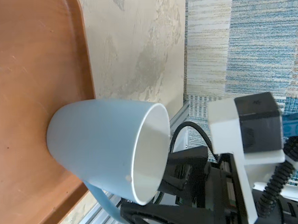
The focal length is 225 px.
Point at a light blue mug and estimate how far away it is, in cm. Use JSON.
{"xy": [104, 149], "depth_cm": 18.1}
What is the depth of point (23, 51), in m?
0.192
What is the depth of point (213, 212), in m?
0.176
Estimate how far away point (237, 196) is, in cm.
18.8
